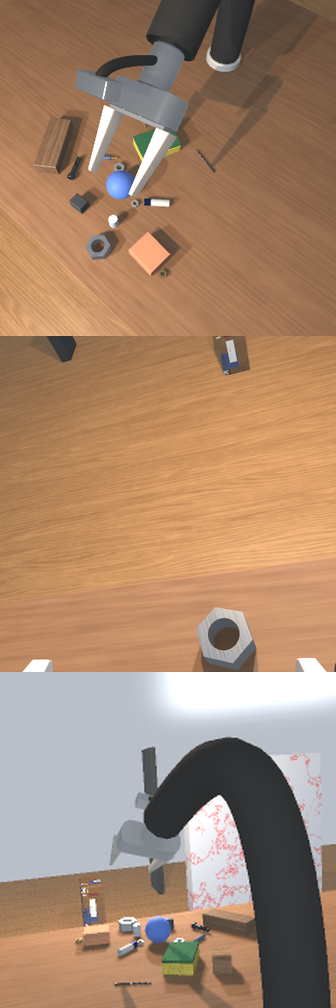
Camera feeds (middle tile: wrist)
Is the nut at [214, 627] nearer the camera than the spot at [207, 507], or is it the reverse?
The nut at [214, 627]
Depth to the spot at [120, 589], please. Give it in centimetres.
35.4 cm
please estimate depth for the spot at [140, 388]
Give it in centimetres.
205.3 cm
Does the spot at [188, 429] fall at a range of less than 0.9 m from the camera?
No
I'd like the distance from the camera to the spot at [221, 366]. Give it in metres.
1.934 m
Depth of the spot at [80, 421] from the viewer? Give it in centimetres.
203.3 cm
